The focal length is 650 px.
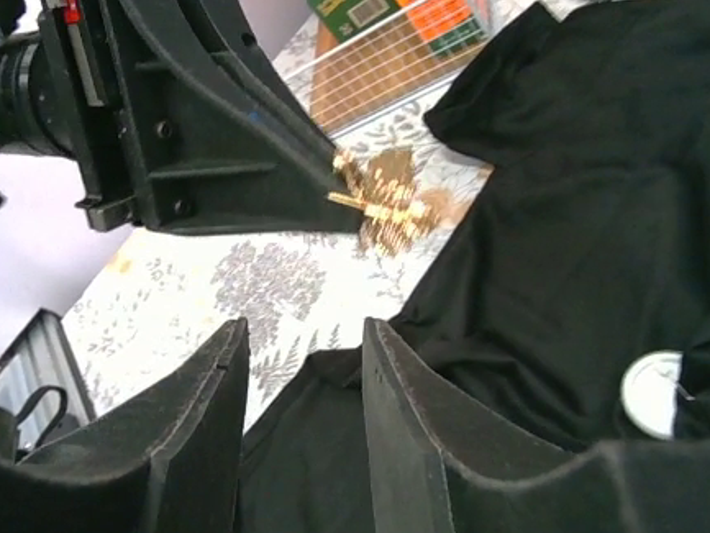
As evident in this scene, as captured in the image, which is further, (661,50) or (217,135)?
(661,50)

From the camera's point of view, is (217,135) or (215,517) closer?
(215,517)

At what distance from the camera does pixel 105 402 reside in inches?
24.30

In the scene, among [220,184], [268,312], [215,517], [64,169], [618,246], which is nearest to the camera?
[215,517]

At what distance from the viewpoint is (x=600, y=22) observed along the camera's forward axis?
18.30 inches

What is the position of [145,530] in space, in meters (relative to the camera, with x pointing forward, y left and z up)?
(0.059, 0.020, -0.025)

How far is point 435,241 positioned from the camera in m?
0.472

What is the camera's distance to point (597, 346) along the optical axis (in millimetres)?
359

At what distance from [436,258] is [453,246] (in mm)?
15

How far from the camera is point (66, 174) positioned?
29.00 inches

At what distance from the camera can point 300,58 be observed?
2.429 ft

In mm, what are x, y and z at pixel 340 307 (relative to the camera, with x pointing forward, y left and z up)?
(495, 12, -31)

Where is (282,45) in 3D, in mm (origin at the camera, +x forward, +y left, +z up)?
(811, 93, 283)

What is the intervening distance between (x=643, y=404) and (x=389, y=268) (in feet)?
0.693

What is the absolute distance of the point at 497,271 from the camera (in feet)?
1.385

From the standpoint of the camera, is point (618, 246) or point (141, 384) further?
point (141, 384)

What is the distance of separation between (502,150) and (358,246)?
127mm

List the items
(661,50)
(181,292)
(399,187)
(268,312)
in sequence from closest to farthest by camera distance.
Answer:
(399,187) → (661,50) → (268,312) → (181,292)

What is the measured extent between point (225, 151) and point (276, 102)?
0.081 ft

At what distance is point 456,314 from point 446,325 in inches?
0.44

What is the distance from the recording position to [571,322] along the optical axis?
14.78 inches

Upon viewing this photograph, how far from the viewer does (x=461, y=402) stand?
0.097m

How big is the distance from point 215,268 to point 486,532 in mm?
590
